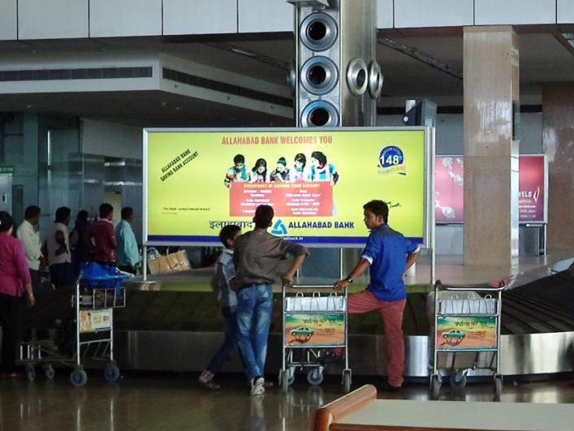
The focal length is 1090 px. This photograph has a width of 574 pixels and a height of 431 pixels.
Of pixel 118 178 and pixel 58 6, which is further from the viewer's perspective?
pixel 118 178

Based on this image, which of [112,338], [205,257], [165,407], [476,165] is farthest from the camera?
[205,257]

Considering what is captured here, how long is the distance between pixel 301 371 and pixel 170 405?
5.81 feet

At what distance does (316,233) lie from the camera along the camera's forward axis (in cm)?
1300

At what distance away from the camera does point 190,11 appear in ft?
63.6

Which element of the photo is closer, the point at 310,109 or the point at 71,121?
the point at 310,109

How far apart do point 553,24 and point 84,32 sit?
27.3ft

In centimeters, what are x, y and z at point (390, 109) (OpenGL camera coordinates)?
(322, 329, -3407)

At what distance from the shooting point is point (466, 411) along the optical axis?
240 cm

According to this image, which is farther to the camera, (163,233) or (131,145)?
(131,145)

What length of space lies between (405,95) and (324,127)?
20.9 m

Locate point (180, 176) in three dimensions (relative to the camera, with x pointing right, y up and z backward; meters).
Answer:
(-1.27, 0.47, -13.08)

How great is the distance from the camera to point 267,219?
9441 mm

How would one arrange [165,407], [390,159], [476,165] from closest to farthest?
[165,407] → [390,159] → [476,165]

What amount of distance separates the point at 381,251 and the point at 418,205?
3243mm

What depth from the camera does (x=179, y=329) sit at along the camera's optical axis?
10700 mm

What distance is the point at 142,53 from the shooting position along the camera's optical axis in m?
22.3

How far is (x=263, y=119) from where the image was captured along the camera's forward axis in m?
30.4

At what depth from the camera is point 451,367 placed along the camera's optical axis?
9.83 m

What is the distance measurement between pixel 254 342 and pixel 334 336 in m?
0.77

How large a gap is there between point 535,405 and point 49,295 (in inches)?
427

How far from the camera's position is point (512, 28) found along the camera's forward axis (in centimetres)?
1914

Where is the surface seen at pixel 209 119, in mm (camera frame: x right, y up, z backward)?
(-2139, 2657, -30355)
